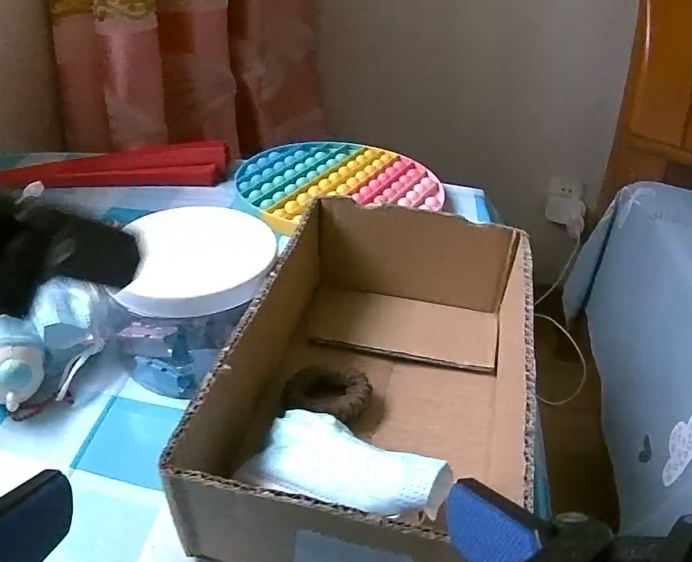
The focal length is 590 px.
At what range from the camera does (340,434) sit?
0.235m

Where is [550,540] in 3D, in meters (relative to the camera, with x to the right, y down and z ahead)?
(0.037, 0.044, 0.091)

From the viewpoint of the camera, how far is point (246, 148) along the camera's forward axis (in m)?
0.856

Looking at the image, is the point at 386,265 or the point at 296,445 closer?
the point at 296,445

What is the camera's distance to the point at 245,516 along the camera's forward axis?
0.190 meters

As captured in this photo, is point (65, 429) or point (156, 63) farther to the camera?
point (156, 63)

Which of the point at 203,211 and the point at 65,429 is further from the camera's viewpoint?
the point at 203,211

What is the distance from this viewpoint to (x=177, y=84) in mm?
689

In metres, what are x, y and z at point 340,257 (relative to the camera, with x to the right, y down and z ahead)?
(-0.004, -0.015, 0.375)

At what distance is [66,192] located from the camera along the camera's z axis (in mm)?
510

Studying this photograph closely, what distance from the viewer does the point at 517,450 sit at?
21.9cm

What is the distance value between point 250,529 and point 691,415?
24.77 inches

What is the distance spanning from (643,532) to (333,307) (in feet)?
1.857

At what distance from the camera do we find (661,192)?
3.035ft

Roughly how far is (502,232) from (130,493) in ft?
0.834

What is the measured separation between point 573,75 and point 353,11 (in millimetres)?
453

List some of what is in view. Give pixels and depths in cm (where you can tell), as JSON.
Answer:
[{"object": "light blue face mask", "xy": [344, 469], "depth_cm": 21.9}, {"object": "red folded fan", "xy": [118, 168], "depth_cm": 52.5}, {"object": "brown hair tie", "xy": [336, 390]}, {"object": "round rainbow pop-it", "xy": [340, 183]}, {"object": "small pastel plush toy", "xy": [5, 365], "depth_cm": 26.0}, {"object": "open cardboard box", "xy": [509, 315]}]

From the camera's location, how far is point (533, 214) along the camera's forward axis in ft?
4.100
